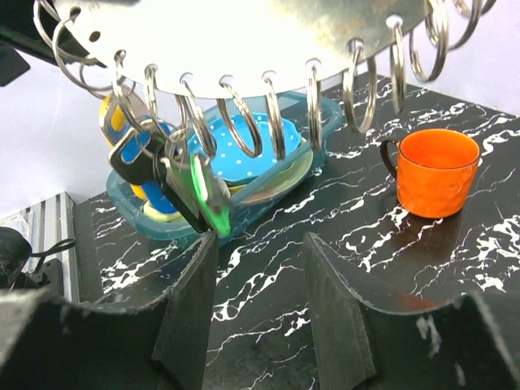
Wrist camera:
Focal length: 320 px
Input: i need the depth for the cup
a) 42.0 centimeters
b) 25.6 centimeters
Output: a) 42.0 centimeters
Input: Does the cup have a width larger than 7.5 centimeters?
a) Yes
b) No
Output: a) Yes
